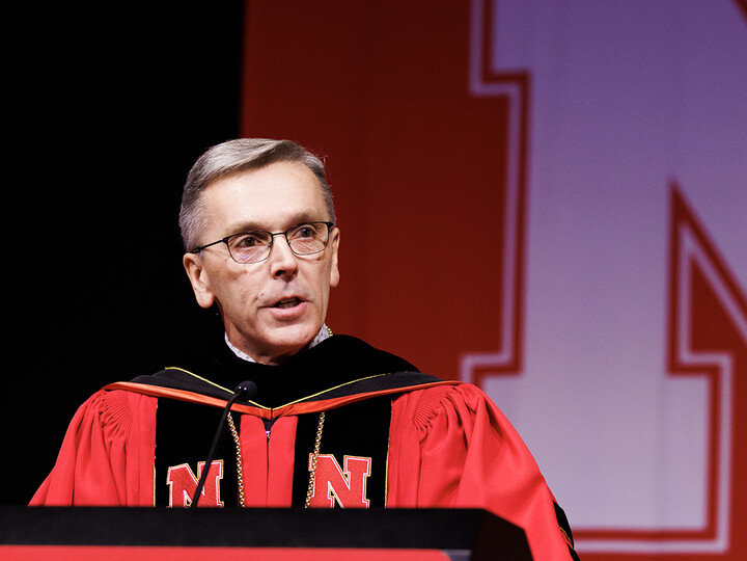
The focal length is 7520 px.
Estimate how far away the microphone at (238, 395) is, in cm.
796.3
